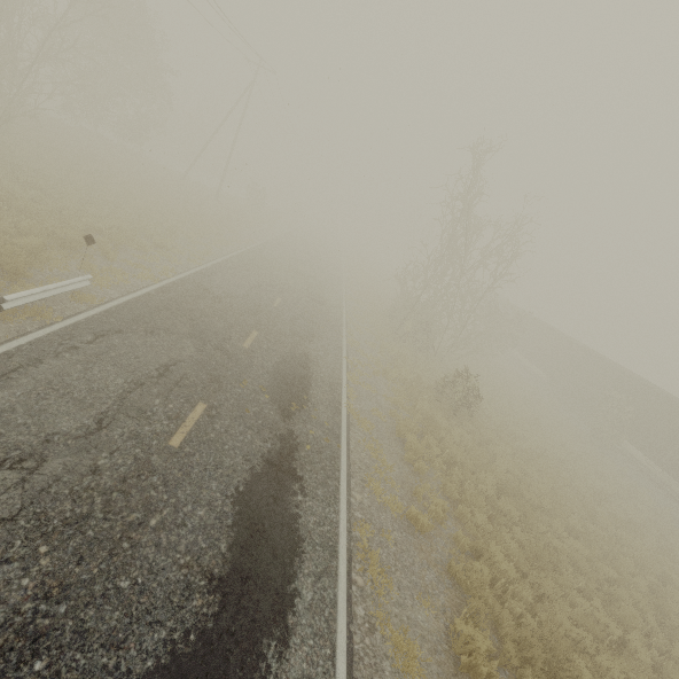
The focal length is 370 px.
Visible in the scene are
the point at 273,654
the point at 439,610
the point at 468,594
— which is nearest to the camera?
the point at 273,654

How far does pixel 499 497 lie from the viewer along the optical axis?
486 inches

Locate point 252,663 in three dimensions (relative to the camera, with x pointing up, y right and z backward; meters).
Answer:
(-3.97, -1.06, -4.52)

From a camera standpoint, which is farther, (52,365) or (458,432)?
(458,432)

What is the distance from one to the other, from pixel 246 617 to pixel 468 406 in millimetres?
13308

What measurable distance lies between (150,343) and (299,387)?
4.26 m

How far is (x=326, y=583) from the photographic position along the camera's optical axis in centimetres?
601

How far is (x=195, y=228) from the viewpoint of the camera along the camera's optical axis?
21987 millimetres

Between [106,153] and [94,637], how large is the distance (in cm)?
3160

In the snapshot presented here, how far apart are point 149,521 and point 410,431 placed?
8.22 m

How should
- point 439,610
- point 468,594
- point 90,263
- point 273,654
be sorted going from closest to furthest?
point 273,654, point 439,610, point 468,594, point 90,263

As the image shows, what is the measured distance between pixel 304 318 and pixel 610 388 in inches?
947

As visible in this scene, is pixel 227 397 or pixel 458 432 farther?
pixel 458 432

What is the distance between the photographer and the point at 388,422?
12.7 meters

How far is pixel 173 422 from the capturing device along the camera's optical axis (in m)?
7.20

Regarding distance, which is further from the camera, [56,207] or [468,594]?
[56,207]

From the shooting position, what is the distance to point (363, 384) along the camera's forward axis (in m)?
14.3

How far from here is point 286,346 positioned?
43.0 feet

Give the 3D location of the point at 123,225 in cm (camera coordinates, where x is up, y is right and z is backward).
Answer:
(461, -874, -1476)

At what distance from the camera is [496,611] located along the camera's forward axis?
7293mm
